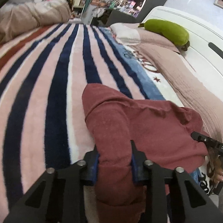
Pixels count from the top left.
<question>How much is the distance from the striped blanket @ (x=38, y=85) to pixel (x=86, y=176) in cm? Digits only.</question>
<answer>17.9</answer>
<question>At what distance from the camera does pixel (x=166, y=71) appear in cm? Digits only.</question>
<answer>38.7</answer>
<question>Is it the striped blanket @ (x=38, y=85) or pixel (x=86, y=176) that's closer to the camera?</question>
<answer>pixel (x=86, y=176)</answer>
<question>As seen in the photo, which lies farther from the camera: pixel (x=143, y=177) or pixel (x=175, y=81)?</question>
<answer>pixel (x=175, y=81)</answer>
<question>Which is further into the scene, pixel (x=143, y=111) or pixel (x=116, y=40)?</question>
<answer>pixel (x=116, y=40)</answer>
